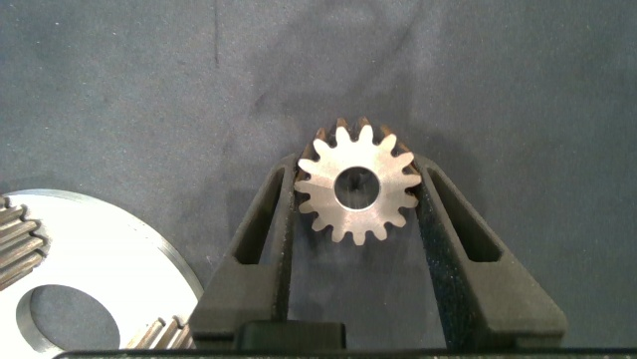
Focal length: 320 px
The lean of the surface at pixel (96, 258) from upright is 89 degrees.
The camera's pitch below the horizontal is 73 degrees.
